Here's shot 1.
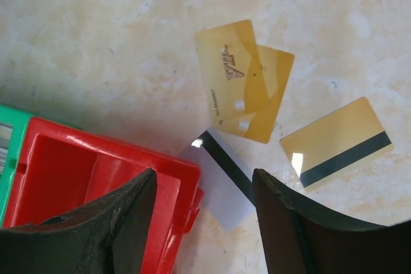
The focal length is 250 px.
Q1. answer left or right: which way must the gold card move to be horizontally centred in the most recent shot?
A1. left

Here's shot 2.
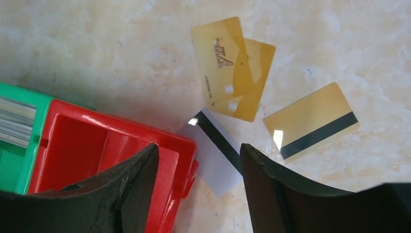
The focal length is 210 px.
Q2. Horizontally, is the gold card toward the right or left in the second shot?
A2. right

